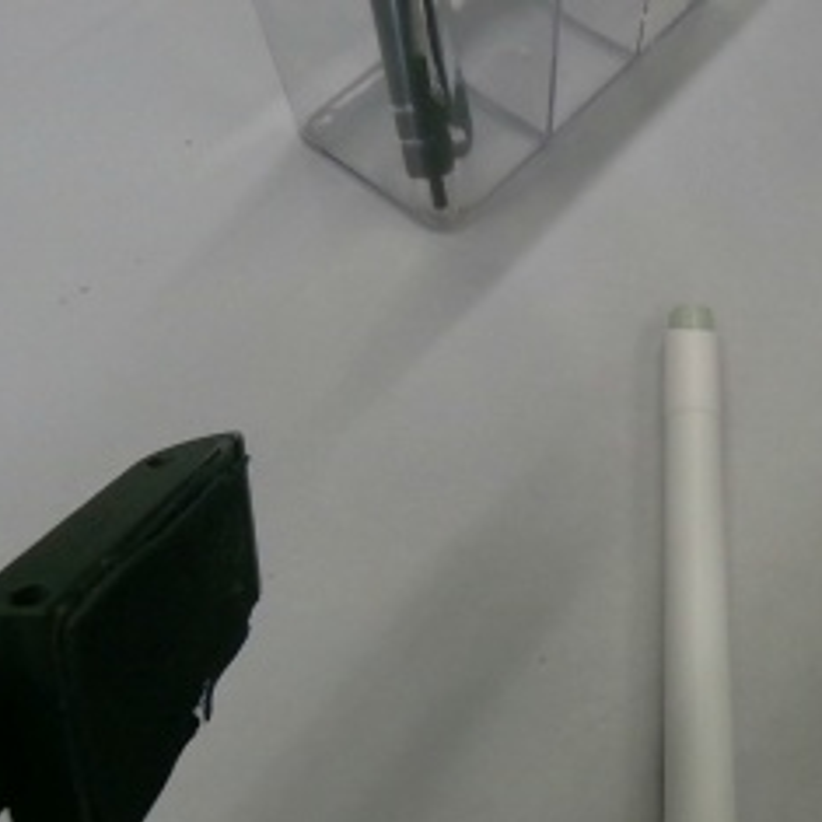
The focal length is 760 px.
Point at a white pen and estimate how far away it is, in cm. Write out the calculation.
Position in the image: (697, 578)
Edge pixels: (662, 571), (725, 571)
Span in the image = 725 - 662 = 63 px
Actual span ≈ 1.2 cm
Distance = focal length × actual span / span in the image = 760 × 1.2 / 63 = 14.5 cm
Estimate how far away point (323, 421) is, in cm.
17.8
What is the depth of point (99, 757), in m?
0.063
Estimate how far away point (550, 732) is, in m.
0.150
